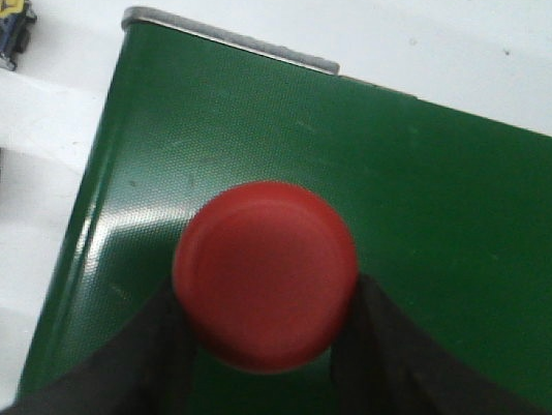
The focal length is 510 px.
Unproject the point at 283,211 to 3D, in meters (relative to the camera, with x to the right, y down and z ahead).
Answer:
(0.002, 0.001, 0.113)

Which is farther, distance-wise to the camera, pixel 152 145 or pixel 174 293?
pixel 152 145

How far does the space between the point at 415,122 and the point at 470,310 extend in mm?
72

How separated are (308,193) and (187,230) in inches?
1.16

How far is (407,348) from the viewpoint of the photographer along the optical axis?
8.9 centimetres

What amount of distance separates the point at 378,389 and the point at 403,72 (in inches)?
8.31

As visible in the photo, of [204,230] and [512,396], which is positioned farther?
[204,230]

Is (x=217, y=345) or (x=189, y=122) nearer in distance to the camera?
(x=217, y=345)

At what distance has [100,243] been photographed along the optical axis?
0.168 m

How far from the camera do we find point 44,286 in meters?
0.227

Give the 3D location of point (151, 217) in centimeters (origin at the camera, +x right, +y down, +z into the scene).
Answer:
(-4.2, 0.3, 17.1)

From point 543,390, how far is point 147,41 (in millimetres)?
190

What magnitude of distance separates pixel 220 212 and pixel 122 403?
0.052m

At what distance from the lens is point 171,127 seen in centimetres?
17.5

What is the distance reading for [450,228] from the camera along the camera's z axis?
190mm

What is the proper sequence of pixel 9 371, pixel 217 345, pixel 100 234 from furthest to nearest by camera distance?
pixel 9 371 → pixel 100 234 → pixel 217 345

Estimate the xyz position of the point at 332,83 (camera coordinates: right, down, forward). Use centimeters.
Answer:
(2.1, -4.6, 18.7)

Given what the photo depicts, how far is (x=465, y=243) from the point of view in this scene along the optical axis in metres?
0.191

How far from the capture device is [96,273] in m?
0.167

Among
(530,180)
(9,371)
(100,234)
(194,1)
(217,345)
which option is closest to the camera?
(217,345)

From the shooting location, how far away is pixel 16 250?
22.6 cm

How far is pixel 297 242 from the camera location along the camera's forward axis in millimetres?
113

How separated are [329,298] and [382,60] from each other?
0.618 ft
